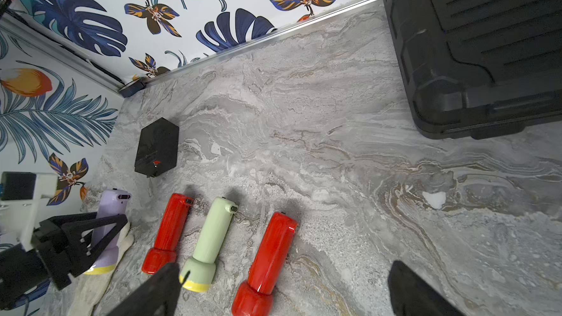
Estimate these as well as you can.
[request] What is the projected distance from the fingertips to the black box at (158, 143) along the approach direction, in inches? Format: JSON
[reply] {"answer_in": 13.2}
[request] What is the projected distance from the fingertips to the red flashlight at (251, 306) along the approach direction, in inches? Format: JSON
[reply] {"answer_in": 3.2}
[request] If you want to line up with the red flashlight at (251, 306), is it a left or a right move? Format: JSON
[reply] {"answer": "left"}
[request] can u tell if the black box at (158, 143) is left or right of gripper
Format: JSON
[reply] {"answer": "left"}
